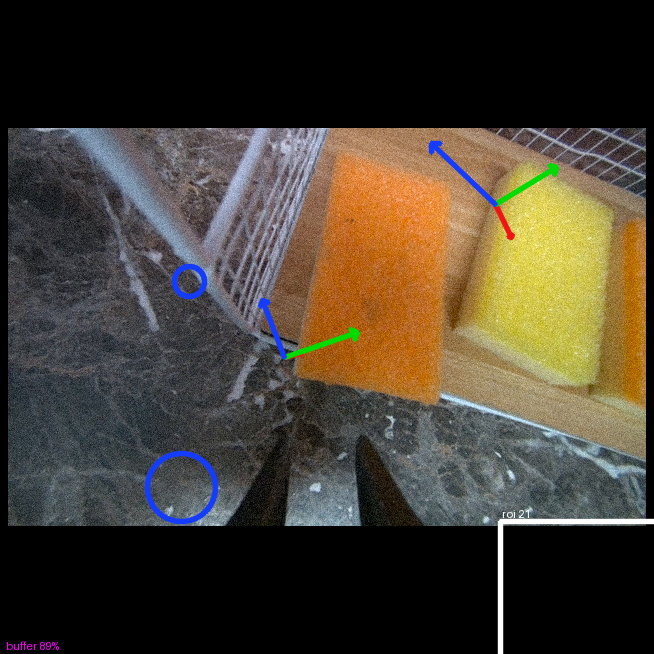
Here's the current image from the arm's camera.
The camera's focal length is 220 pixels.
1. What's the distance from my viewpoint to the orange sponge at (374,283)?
4.4 inches
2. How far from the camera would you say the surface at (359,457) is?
3.6 inches
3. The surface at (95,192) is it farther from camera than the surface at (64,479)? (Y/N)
Y
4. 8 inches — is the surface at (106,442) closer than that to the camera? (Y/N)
Y
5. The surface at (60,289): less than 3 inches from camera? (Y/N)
N
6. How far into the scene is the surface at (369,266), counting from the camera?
4.5 inches
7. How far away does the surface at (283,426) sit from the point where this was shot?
4.9 inches
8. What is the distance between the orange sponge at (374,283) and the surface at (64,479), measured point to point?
6.8 inches
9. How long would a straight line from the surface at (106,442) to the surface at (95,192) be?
5.3 inches
